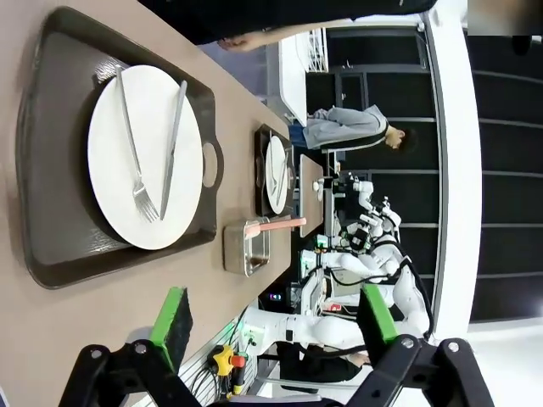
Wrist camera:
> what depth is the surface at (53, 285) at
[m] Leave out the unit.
0.24
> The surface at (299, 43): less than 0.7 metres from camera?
Nope
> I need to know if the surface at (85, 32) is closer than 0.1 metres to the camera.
Nope
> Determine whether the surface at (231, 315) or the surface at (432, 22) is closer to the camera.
surface at (231, 315)
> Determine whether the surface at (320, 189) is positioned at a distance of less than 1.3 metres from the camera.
Nope
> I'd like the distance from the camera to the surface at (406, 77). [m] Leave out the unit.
4.31
